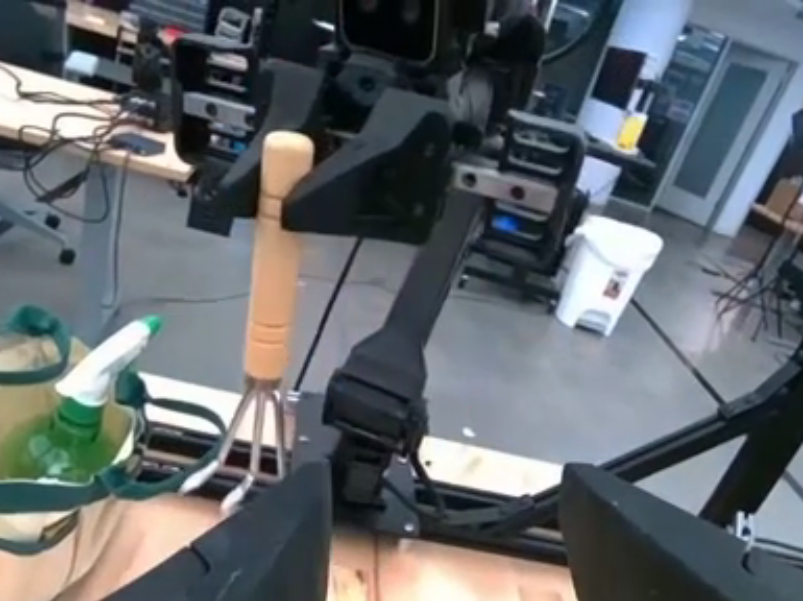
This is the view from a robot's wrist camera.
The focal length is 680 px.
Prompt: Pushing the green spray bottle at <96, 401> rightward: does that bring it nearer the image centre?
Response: Yes

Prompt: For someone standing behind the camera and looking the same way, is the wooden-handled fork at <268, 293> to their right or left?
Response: Left

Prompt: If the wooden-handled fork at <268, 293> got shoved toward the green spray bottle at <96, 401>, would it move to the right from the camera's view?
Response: No

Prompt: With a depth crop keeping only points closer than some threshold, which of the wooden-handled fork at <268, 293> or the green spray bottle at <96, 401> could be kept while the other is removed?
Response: The wooden-handled fork

